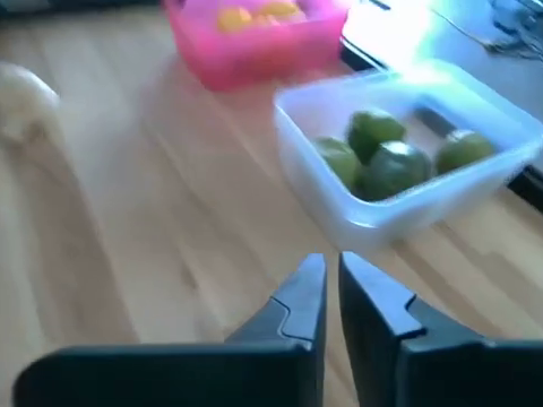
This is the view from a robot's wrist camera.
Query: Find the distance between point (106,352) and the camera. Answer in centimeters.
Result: 3.6 cm.
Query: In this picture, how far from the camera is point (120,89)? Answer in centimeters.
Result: 38.8 cm from the camera.
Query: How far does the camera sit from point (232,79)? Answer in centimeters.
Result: Roughly 38.5 cm.
